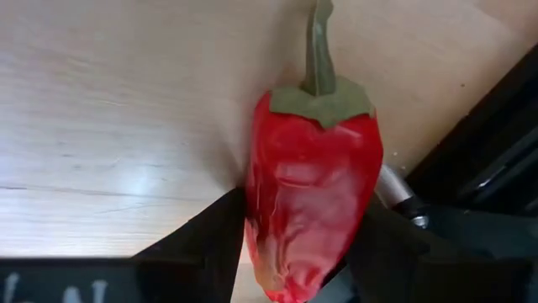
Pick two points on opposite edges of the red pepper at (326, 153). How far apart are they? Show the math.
Real size ~ 3.4 cm
Opposite edges: (252, 146), (381, 159)
Size in the image = sqrt((381 - 252)**2 + (159 - 146)**2) = 130 px
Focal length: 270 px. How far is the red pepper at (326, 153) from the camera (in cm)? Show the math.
Distance from the camera = focal length * real size / size in the image = 270 * 3.4 / 130 = 7.1 cm
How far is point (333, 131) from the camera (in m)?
0.068
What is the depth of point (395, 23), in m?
0.067
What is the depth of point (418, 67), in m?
0.077
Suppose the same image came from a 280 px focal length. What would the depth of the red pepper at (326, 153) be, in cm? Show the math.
Distance from the camera = focal length * real size / size in the image = 280 * 3.4 / 130 = 7.3 cm
